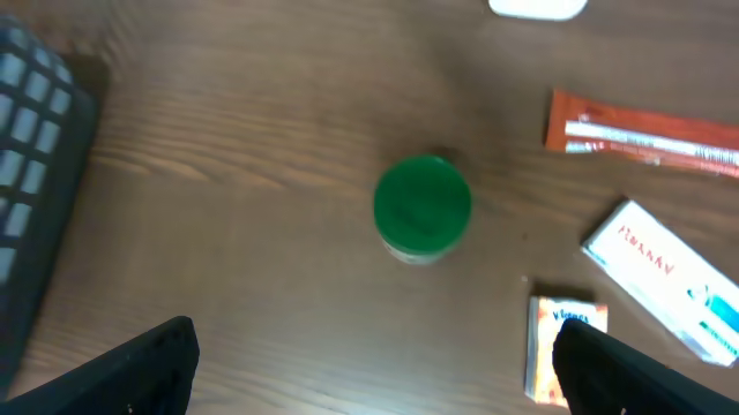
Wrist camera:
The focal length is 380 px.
- Jaw opening for the green lid in mm? Digits only.
= 62
- If I'm looking through this camera, how far away is the green lid in mm? Digits only.
= 248
